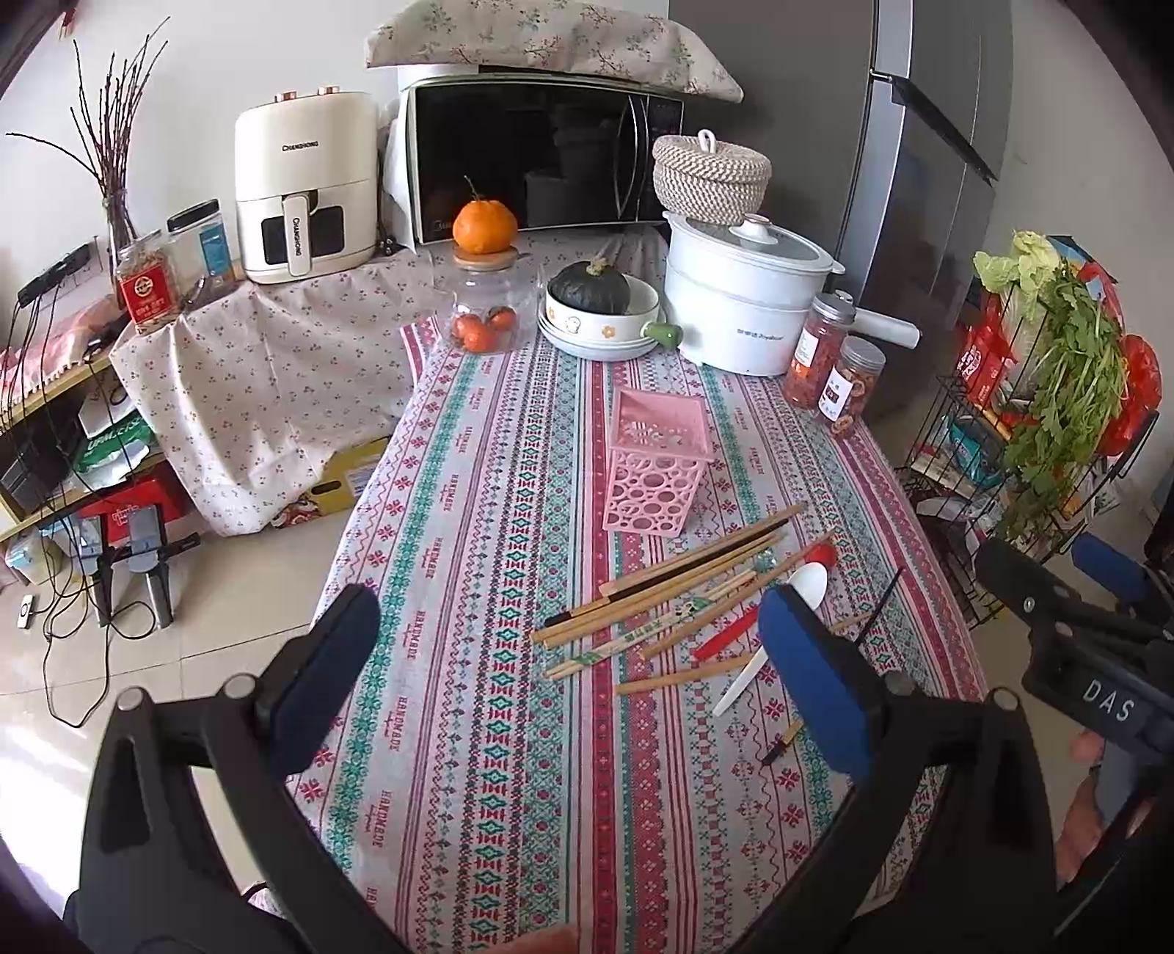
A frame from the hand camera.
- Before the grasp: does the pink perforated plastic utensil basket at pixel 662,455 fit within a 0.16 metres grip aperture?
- Yep.
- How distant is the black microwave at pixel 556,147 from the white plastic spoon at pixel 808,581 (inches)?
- roughly 25.4 inches
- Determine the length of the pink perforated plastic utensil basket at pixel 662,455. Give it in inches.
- around 4.6 inches
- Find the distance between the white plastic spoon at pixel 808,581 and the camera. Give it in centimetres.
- Depth: 32.9 centimetres.
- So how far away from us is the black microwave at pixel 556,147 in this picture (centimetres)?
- Approximately 55.1 centimetres.
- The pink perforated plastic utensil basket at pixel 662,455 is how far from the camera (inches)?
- That's 12.2 inches.
